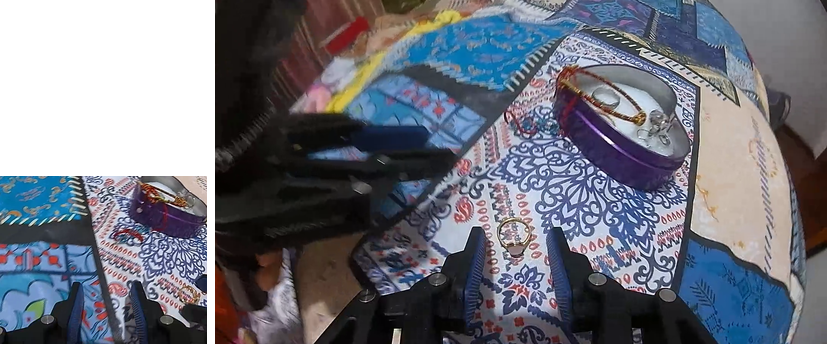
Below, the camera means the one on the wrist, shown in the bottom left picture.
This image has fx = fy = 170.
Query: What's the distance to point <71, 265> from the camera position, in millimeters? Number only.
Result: 147
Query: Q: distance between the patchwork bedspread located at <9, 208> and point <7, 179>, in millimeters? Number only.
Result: 62
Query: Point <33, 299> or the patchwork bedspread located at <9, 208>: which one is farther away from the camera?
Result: patchwork bedspread located at <9, 208>
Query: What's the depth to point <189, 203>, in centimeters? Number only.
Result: 18.8
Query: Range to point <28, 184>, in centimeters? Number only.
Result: 19.8
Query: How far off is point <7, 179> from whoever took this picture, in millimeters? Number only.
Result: 187
